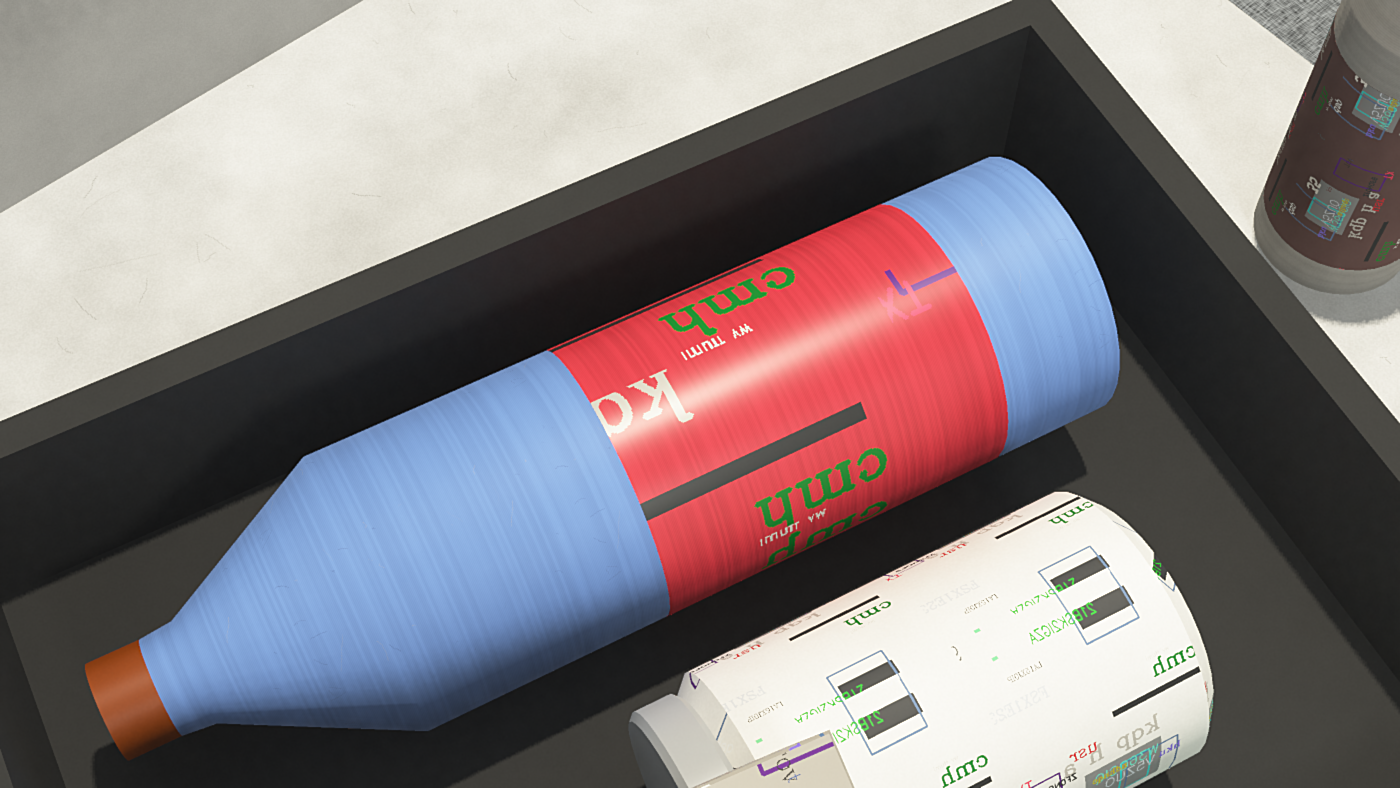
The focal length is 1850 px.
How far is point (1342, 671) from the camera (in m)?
0.571
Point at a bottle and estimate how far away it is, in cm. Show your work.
Pixel: (636, 469)
Edge pixels: (99, 710), (1098, 272)
Apparent span = sqrt((1098 - 99)^2 + (710 - 272)^2) = 1091 px
Physical span ≈ 31.2 cm
Distance = focal length * physical span / apparent span = 1850 * 31.2 / 1091 = 52.9 cm
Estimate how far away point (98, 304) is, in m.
0.649
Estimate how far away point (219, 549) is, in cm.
59.6
